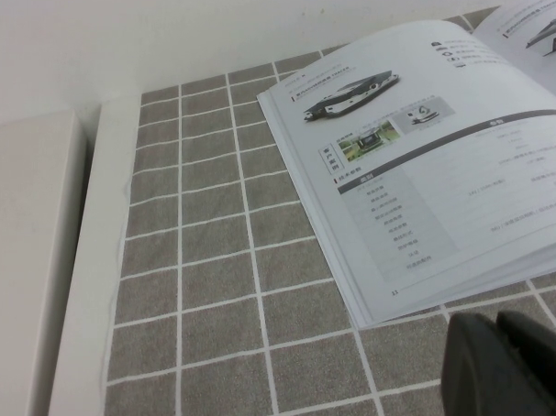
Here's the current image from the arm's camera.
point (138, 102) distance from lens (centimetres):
57
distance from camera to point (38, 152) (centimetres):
53
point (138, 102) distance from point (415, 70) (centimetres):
28
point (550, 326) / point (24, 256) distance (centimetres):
35
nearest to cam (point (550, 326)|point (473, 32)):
point (550, 326)
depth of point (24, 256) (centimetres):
41
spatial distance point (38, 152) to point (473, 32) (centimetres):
43
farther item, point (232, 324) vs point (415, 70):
point (415, 70)
